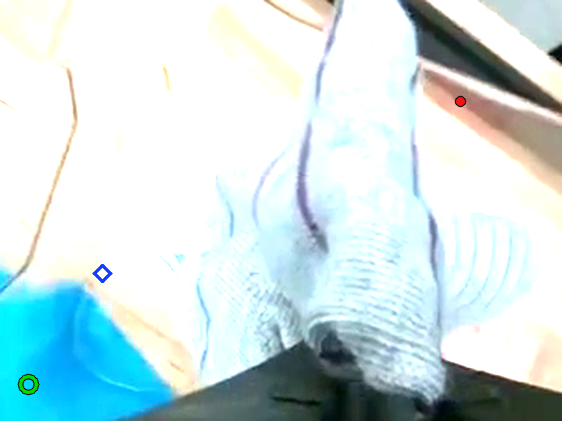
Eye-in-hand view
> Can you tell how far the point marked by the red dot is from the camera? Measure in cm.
29.4
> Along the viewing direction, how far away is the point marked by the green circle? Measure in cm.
23.5
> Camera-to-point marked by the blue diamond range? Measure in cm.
27.6
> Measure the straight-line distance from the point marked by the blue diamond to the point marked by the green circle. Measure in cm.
6.0
